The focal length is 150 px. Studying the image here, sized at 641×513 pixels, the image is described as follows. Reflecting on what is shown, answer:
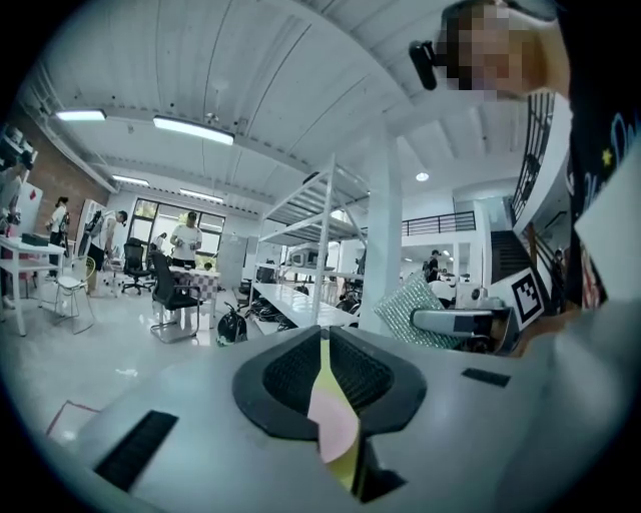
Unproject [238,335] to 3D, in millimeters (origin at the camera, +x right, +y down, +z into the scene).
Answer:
(-961, 915, 1445)

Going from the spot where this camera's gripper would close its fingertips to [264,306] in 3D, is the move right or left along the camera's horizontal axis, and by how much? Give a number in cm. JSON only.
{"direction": "left", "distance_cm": 98.0}

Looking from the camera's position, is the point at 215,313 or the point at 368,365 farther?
the point at 215,313

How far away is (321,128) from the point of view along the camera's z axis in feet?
5.844

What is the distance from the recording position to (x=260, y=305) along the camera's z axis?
7.701ft

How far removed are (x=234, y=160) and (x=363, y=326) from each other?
360.4 cm

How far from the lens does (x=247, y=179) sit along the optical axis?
129.27 inches

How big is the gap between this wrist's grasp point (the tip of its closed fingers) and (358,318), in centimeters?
147.2

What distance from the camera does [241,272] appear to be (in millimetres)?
5063

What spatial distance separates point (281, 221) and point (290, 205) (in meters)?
0.894

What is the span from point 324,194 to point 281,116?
1.310 meters

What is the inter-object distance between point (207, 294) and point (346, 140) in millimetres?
2932

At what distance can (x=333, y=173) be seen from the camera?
1126 millimetres

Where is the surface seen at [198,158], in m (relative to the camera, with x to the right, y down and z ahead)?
(-2.660, -2.020, 2.329)

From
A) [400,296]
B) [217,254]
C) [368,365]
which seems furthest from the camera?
[217,254]

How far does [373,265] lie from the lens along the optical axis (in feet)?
4.051

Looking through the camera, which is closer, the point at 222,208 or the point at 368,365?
the point at 368,365

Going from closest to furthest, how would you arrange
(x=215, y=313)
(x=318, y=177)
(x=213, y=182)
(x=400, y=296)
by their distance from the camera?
(x=400, y=296) < (x=318, y=177) < (x=215, y=313) < (x=213, y=182)

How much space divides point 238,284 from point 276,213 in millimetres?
3792

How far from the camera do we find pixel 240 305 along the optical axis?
3060 millimetres

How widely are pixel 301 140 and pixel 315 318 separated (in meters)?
2.477

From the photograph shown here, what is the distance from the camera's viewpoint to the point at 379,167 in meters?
1.322

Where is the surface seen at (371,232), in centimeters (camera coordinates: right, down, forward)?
(41.6, -18.7, 130.6)

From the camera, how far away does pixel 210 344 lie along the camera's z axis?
141.7 cm

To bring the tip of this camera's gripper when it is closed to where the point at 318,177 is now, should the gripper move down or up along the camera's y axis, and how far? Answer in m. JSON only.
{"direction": "up", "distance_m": 0.757}

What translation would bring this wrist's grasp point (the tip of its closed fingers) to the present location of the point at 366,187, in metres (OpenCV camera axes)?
(0.422, -0.736, 1.347)

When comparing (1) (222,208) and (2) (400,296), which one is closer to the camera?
(2) (400,296)
